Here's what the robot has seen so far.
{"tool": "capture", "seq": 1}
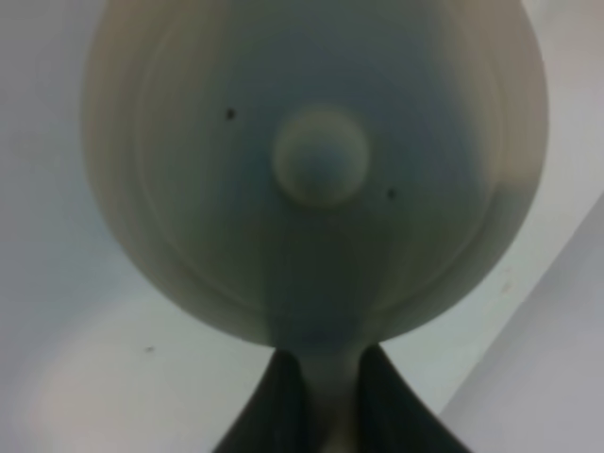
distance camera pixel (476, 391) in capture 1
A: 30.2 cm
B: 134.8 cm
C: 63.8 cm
C
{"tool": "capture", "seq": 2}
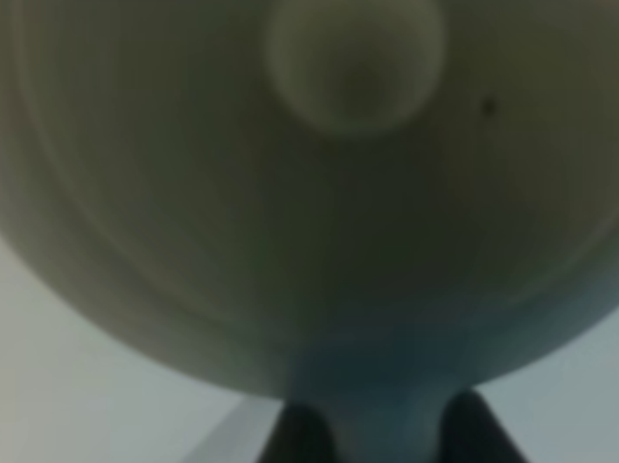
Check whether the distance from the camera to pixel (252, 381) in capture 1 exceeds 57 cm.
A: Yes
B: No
B
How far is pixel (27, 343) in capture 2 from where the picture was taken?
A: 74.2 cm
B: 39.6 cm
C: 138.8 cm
B
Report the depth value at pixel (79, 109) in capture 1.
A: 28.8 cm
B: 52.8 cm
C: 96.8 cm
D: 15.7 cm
D
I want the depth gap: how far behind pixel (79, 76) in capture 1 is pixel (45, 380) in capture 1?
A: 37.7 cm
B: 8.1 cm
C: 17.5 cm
B
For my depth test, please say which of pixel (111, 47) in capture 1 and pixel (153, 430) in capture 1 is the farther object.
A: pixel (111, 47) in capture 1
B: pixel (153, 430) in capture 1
B
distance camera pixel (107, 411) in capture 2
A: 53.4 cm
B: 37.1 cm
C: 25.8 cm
A
